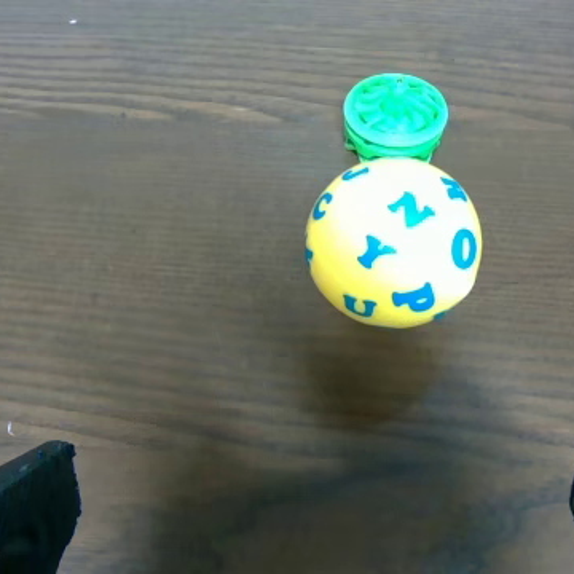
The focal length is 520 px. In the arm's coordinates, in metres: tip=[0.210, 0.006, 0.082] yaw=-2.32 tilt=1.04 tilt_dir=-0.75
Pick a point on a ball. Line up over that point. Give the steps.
Ball: at (394, 225)
Spot straight below the gripper: (314, 541)
Offset right in the picture ≈ 0.024 m
Offset up in the picture ≈ 0.085 m
Picture right, in the arm's axes = (cos(yaw), sin(yaw)) = (cos(-2.32), sin(-2.32)) = (-0.681, -0.732)
Picture up, in the arm's axes = (-sin(yaw), cos(yaw)) = (0.732, -0.681)
Move = offset right × picture right + offset up × picture up = 0.024 × (-0.681, -0.732) + 0.085 × (0.732, -0.681) = (0.046, -0.075) m
Goal = tip + move = (0.210, 0.006) + (0.046, -0.075) = (0.256, -0.069) m
Distance to move = √(0.046² + (-0.075)²) = 0.088 m
Lined up before moving (within 0.02 m)? 0.088 ≥ 0.02, so no
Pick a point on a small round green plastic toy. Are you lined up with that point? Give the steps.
Small round green plastic toy: at (394, 106)
Spot straight below the gripper: (314, 541)
Offset right in the picture ≈ 0.037 m
Offset up in the picture ≈ 0.193 m
Picture right, in the arm's axes = (cos(yaw), sin(yaw)) = (cos(-2.32), sin(-2.32)) = (-0.681, -0.732)
Picture up, in the arm's axes = (-sin(yaw), cos(yaw)) = (0.732, -0.681)
Move = offset right × picture right + offset up × picture up = 0.037 × (-0.681, -0.732) + 0.193 × (0.732, -0.681) = (0.116, -0.159) m
Goal = tip + move = (0.210, 0.006) + (0.116, -0.159) = (0.326, -0.153) m
Distance to move = √(0.116² + (-0.159)²) = 0.197 m
Lined up (within 0.02 m)? 0.197 ≥ 0.02, so no
